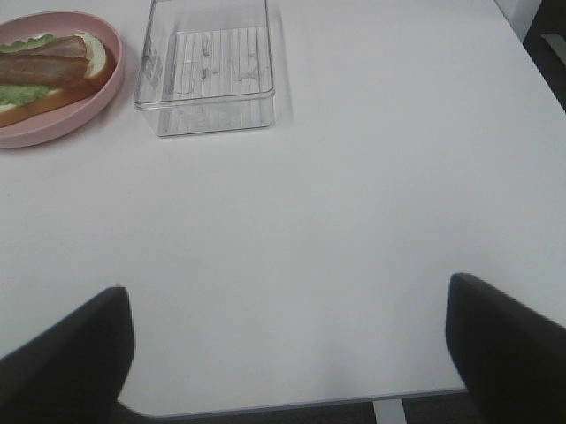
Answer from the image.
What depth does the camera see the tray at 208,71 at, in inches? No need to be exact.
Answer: Approx. 20 inches
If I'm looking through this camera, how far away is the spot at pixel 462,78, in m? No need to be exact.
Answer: Approx. 0.47 meters
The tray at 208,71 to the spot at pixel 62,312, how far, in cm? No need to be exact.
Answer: Approx. 29 centimeters
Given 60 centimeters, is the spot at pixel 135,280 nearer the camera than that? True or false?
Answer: True
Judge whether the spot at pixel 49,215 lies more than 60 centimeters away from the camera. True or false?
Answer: False
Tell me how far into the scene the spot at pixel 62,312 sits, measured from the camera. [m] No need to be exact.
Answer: Approx. 0.35 meters
